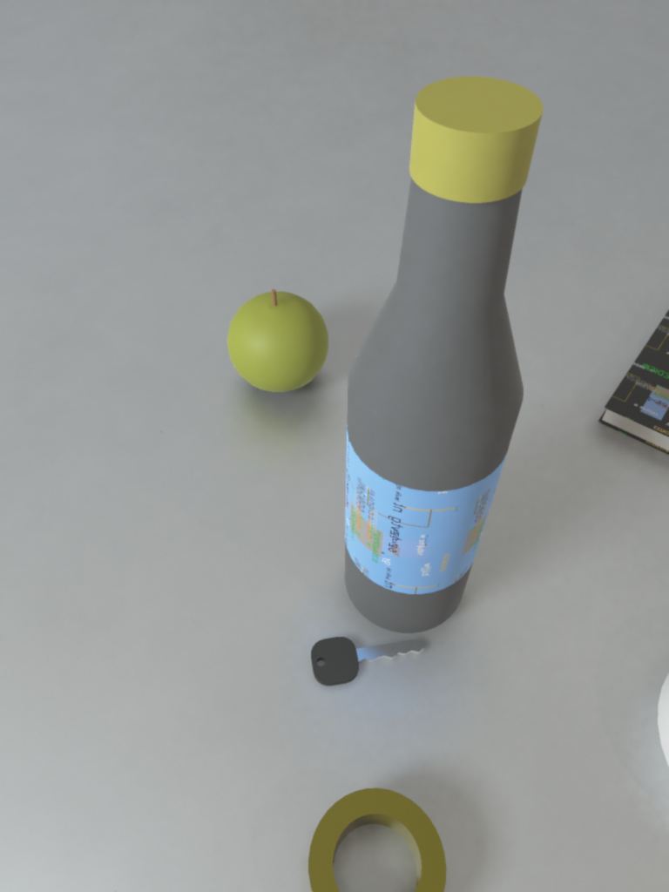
The estimated distance from pixel [505, 403] to the key at [350, 657] is 0.153 m.
Pixel [503, 275] sits 0.187 m from the camera.
Pixel [408, 608] and pixel [517, 485] differ in depth, and the closer of them is pixel [408, 608].
Of the key at [350, 657] and pixel [328, 881], the one sitting further away is the key at [350, 657].
